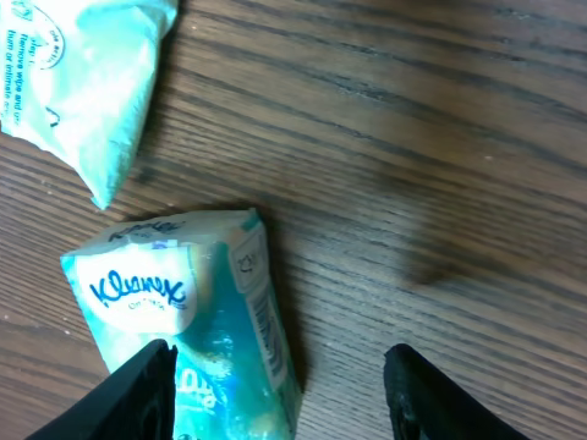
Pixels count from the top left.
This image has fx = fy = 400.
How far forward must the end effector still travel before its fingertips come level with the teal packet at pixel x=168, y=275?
Roughly 1.0 cm.
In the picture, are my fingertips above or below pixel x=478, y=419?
Above.
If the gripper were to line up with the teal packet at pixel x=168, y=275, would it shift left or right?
Left.
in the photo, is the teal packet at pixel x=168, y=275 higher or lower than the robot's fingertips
Higher.
